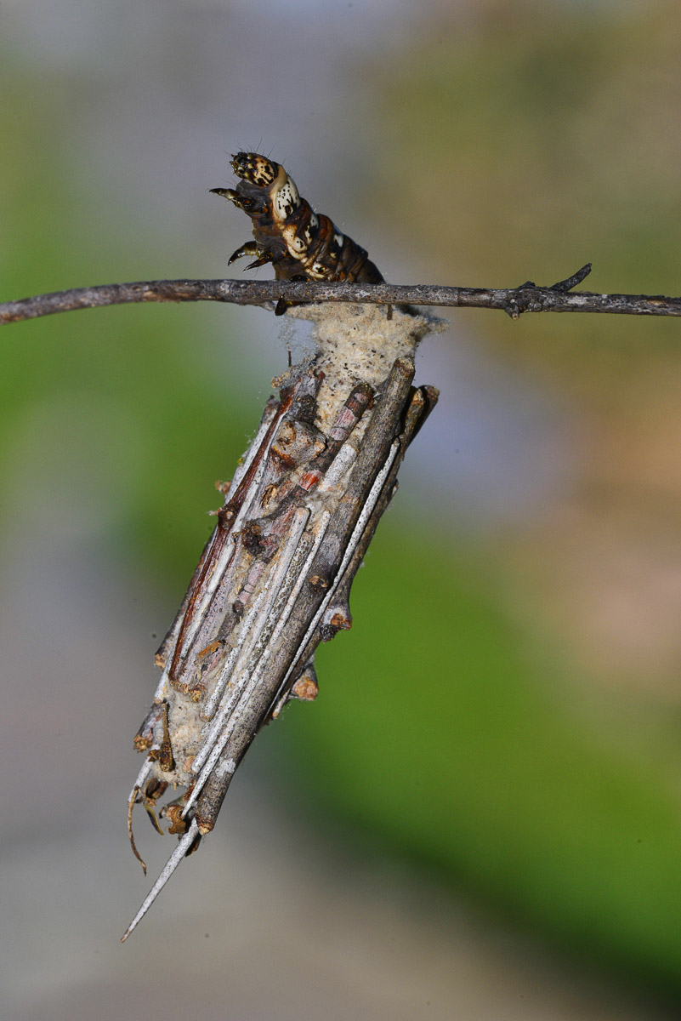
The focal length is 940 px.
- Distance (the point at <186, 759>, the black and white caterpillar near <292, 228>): 4cm
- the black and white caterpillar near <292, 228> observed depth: 7cm
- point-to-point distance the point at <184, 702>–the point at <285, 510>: 2cm
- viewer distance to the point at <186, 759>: 8cm
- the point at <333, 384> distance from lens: 8cm
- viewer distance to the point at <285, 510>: 8cm
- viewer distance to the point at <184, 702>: 8cm
